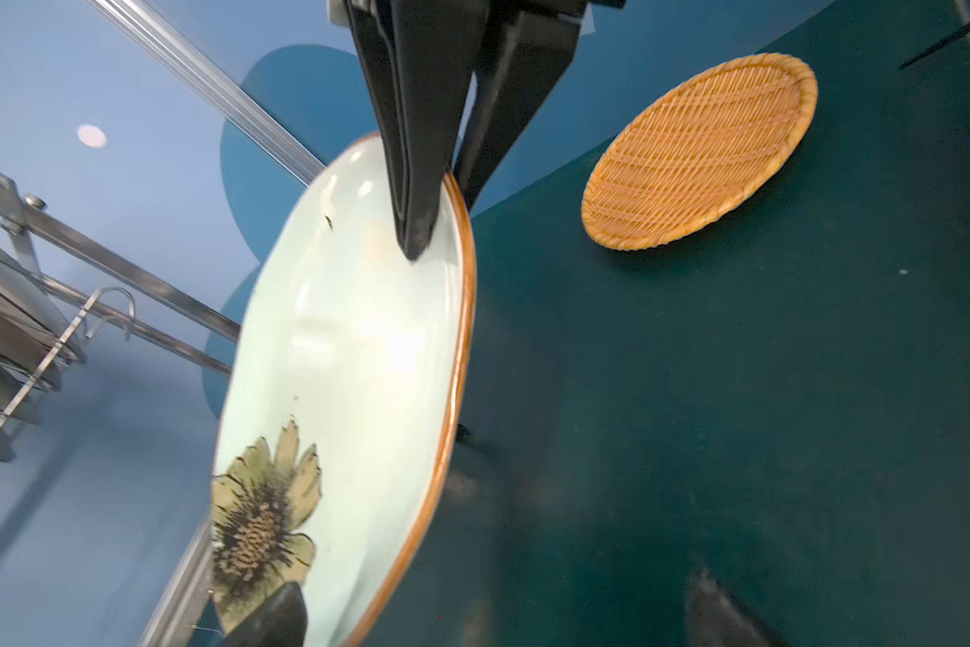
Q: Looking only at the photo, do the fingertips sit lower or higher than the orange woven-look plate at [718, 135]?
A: Lower
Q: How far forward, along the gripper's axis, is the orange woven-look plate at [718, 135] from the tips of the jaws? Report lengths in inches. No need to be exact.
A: 12 in
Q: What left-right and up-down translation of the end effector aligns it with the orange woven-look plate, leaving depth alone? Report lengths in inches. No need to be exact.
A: Right by 7 in; up by 4 in
